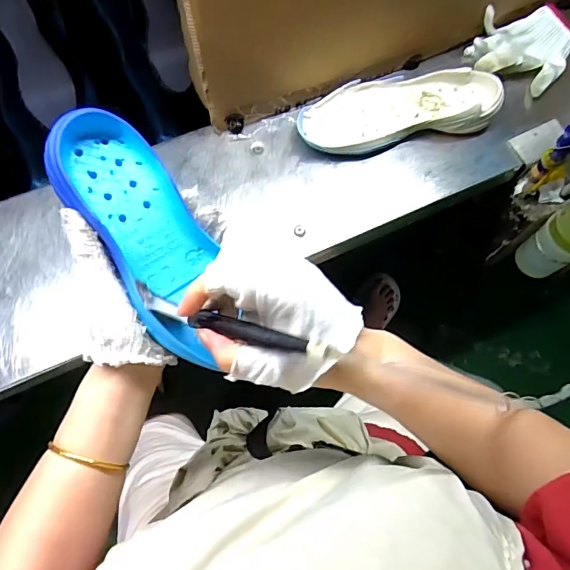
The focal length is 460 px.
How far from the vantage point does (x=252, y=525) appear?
10.55 inches

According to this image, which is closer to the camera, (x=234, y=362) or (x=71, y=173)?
(x=234, y=362)

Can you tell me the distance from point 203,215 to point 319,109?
0.337m

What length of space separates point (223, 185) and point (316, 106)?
0.173 metres

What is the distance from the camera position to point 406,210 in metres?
0.617

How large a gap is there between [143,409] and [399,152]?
0.489 meters

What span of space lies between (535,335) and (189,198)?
1330mm

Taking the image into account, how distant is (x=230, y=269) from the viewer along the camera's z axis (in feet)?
0.948

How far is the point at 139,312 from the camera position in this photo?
13.57 inches

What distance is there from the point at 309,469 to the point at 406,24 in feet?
1.993

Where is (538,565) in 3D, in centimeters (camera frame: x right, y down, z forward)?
(12.2, 13.5, 22.1)

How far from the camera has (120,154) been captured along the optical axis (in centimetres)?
36.3

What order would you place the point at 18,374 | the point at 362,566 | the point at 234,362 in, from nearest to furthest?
the point at 362,566 → the point at 234,362 → the point at 18,374

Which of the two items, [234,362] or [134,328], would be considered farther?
[134,328]

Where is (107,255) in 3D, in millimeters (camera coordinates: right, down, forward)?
(-133, -22, 342)

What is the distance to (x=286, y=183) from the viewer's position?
2.052ft

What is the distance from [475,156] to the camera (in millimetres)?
649

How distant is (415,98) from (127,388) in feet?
1.814

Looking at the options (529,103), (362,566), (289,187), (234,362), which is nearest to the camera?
(362,566)

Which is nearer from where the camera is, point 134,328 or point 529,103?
point 134,328

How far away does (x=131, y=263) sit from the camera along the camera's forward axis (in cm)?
34.8

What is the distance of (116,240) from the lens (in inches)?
13.63

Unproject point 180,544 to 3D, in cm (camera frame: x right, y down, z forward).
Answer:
(-5.9, 14.7, 26.0)
